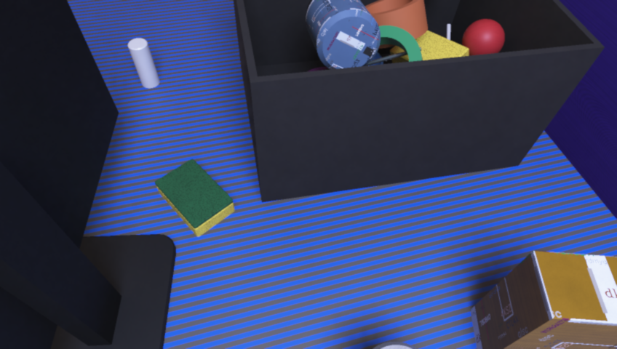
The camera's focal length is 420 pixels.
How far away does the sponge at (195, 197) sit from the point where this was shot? 555 millimeters
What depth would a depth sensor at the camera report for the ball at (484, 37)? 575 millimeters
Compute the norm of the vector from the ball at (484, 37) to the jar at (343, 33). 221 millimeters
